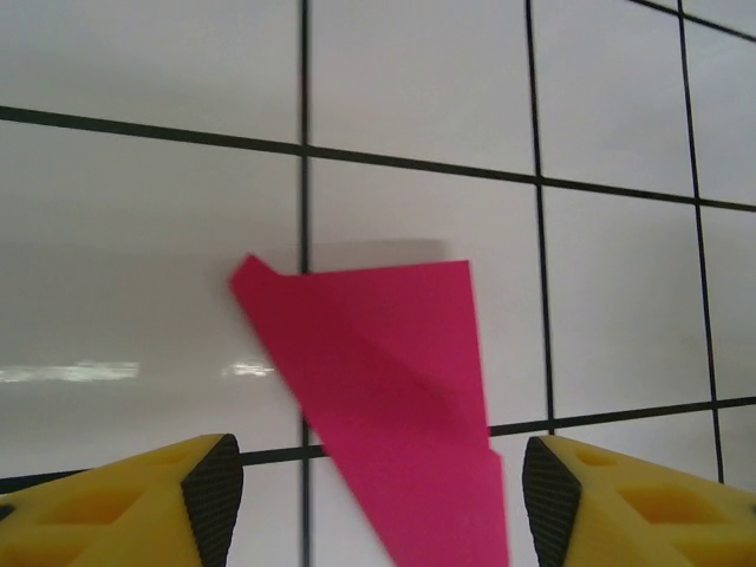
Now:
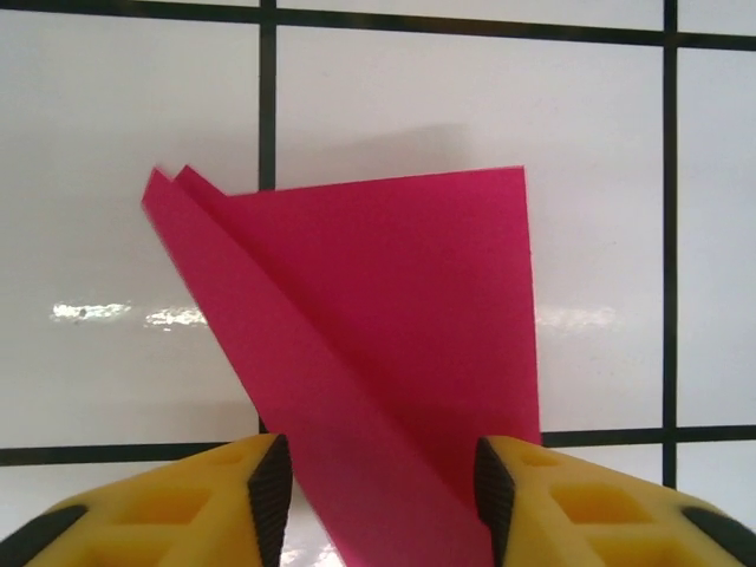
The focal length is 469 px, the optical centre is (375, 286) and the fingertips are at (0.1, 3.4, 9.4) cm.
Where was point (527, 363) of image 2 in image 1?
[477, 386]
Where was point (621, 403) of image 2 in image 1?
[525, 405]
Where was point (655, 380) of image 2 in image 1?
[541, 391]
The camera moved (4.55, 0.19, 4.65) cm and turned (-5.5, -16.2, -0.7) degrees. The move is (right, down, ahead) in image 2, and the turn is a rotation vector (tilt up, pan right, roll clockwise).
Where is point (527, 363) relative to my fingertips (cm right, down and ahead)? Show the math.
Same point in image 1: (477, 386)
Lens distortion: small
With the camera's turn undone = (477, 386) rotated by (5.5, 16.2, 0.7) degrees = (625, 350)
Shift in x = 625 - 527 = 98 px
Pixels from centre = 625 - 375 = 250 px
Depth = (focal length × move right - pixels from centre × move ahead) / shift = (469 × 4.55 - 250 × 4.65) / 98 = (2133.95 - 1162.5) / 98 = 971.45 / 98 = 9.9 cm
Right of the camera = (x - centre x) × depth / focal length = (527 - 375) × 9.9 / 469 = 3.2 cm
Down from the camera = (y - centre y) × depth / focal length = (363 - 286) × 9.9 / 469 = 1.6 cm
From the fingertips = (right, down, depth) - fingertips = (3.2, 1.6, 9.9) - (0.1, 3.4, 9.4) = (3.1, -1.8, 0.5) cm
Between the fingers? maybe
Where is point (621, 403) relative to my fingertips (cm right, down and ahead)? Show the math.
Same point in image 1: (525, 405)
Lens distortion: small
With the camera's turn undone = (525, 405) rotated by (5.5, 16.2, 0.7) degrees = (684, 374)
Shift in x = 684 - 621 = 63 px
Pixels from centre = 684 - 375 = 309 px
Depth = (focal length × move right - pixels from centre × move ahead) / shift = (469 × 4.55 - 309 × 4.65) / 63 = (2133.95 - 1436.85) / 63 = 697.1 / 63 = 11.1 cm
Right of the camera = (x - centre x) × depth / focal length = (621 - 375) × 11.1 / 469 = 5.8 cm
Down from the camera = (y - centre y) × depth / focal length = (403 - 286) × 11.1 / 469 = 2.8 cm
From the fingertips = (right, down, depth) - fingertips = (5.8, 2.8, 11.1) - (0.1, 3.4, 9.4) = (5.7, -0.6, 1.7) cm
Between the fingers? no
